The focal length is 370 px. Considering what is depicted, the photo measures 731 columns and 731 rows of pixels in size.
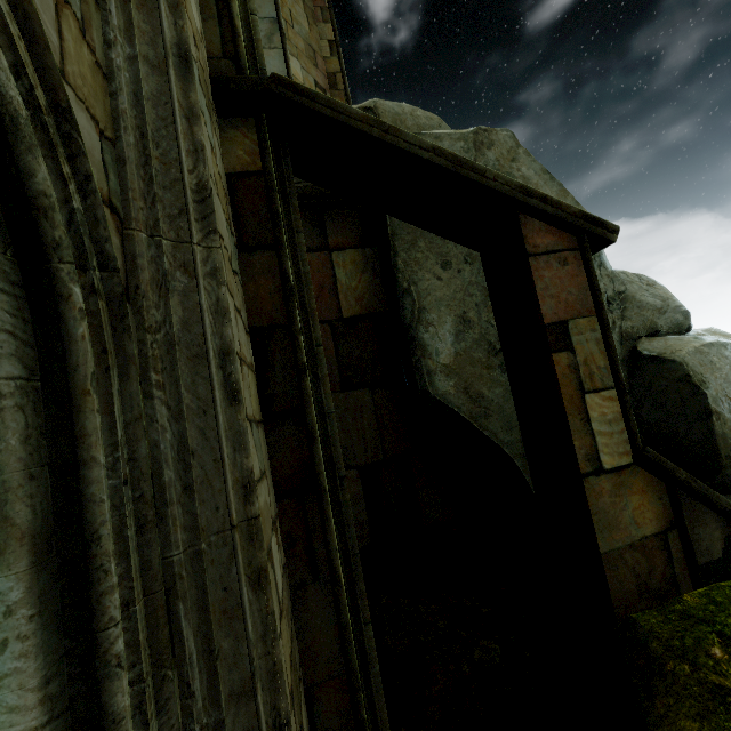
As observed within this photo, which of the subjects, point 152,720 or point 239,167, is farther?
point 239,167

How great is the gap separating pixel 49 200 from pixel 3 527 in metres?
0.89

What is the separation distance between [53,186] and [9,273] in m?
0.30

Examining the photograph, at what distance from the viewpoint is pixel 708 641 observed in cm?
242

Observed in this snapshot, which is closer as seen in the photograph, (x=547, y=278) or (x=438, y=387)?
(x=547, y=278)

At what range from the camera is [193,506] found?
1.51 m

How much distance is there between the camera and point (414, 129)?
7.38 meters

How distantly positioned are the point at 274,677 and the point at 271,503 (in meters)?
1.05

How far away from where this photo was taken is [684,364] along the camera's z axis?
198 inches

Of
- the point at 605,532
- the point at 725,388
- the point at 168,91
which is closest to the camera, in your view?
the point at 168,91

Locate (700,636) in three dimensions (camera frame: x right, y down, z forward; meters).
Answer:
(2.25, 1.82, 2.45)

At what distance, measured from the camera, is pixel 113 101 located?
1.61 meters

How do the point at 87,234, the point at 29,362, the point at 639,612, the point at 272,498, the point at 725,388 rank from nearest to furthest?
the point at 29,362 → the point at 87,234 → the point at 272,498 → the point at 639,612 → the point at 725,388

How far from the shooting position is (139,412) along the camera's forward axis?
4.17 ft

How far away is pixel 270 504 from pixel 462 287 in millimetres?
4271

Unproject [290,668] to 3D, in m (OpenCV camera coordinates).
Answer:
(-0.42, 1.71, 2.06)

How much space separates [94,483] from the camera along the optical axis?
1057mm

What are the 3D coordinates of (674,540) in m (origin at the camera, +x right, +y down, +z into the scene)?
(2.77, 1.57, 3.27)

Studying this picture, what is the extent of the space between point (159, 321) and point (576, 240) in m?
3.67

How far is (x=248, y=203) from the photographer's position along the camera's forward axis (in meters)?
3.09

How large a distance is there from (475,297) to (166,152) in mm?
4564

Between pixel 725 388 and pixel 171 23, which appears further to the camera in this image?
pixel 725 388

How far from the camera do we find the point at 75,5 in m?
1.40
